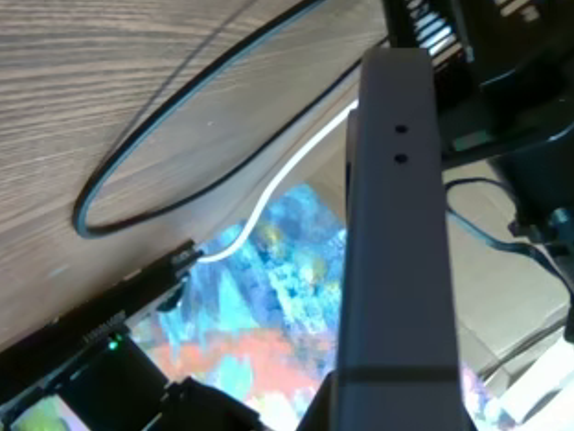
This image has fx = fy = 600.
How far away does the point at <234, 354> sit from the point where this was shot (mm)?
Roughly 1196 millimeters.

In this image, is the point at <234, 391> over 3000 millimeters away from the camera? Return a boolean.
false

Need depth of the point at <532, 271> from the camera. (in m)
Roughly 0.890 meters.

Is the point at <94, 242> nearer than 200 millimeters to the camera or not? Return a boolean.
false

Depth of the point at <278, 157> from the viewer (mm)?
564 millimeters, roughly.

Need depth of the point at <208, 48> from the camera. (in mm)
The point at <208, 48> sits about 228 millimeters away.

